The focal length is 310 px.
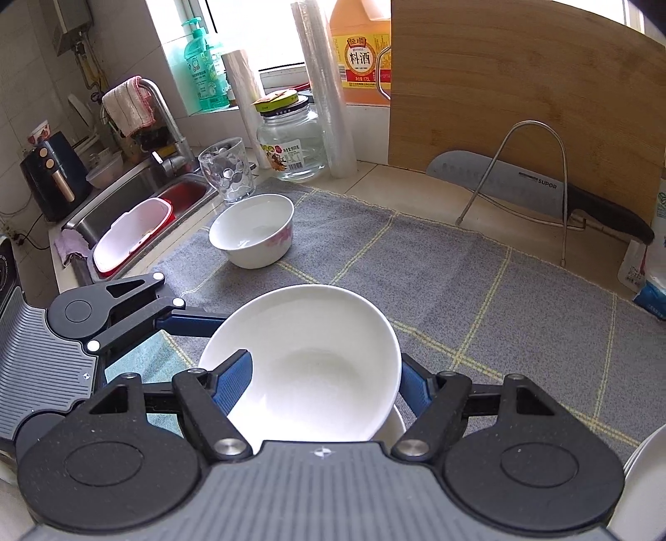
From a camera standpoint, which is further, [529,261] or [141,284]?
[529,261]

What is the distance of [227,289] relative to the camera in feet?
1.183

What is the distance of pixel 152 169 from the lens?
90.0 centimetres

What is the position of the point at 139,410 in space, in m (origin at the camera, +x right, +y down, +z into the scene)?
(-0.048, 0.033, 0.066)

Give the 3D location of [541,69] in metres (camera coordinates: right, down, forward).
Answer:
(0.232, -0.229, 0.205)

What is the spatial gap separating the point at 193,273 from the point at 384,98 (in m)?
0.380

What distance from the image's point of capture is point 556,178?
24.9 cm

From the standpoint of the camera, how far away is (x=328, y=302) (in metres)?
0.162

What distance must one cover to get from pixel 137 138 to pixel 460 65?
42.35 inches

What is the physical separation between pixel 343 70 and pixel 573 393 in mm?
521

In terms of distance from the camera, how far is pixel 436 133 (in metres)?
0.321

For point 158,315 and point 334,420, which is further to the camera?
point 158,315

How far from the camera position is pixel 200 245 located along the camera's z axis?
44.0cm

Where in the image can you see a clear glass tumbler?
(227, 171)

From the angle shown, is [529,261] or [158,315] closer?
[158,315]

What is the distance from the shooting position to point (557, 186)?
25.0cm

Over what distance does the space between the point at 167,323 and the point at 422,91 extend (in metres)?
0.358

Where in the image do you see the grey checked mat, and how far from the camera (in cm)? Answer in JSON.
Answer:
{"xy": [458, 291], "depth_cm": 29.1}

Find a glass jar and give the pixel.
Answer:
(291, 146)

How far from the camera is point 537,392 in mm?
73

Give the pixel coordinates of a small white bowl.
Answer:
(252,237)
